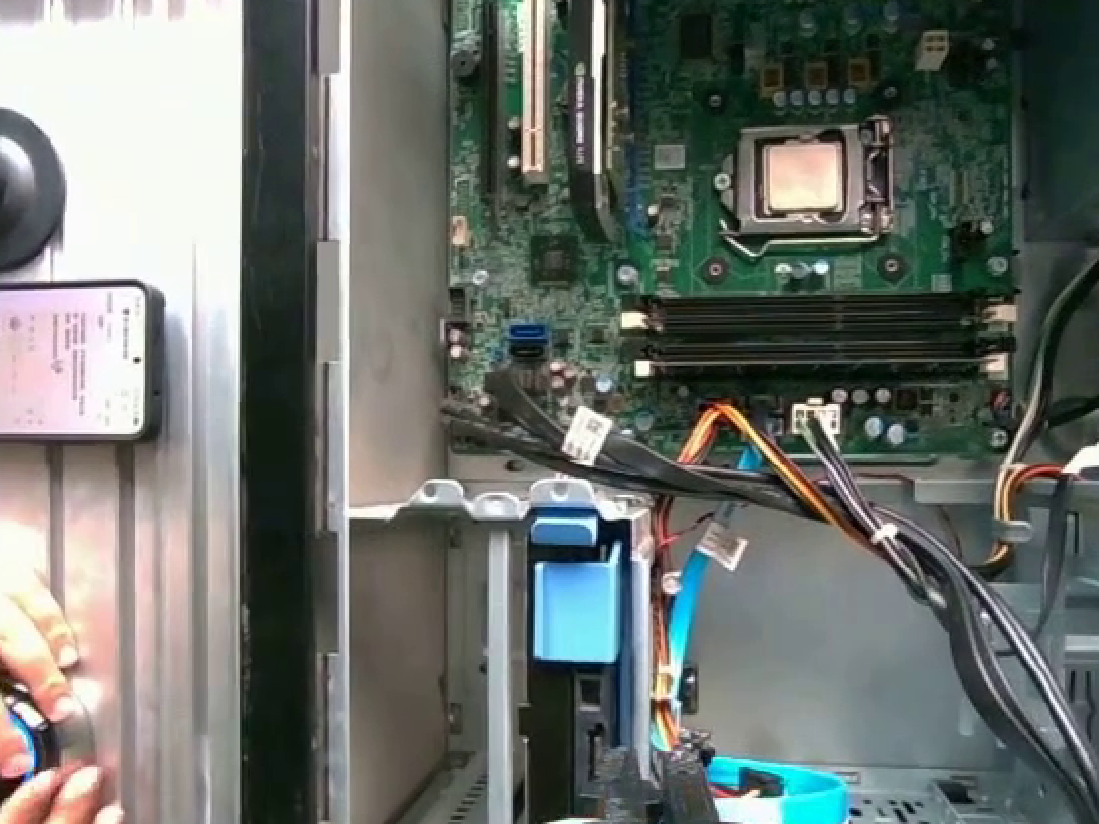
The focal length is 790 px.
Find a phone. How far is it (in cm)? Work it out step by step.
Location: (64, 355)
Edge pixels: (67, 284), (67, 440)
Apparent size = 440 − 284 = 156 px
Actual size ≈ 7.8 cm
Depth = focal length × actual size / apparent size = 790 × 7.8 / 156 = 39.5 cm
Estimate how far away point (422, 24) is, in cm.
33.3
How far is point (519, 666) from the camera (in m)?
0.217
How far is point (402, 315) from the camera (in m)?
0.305
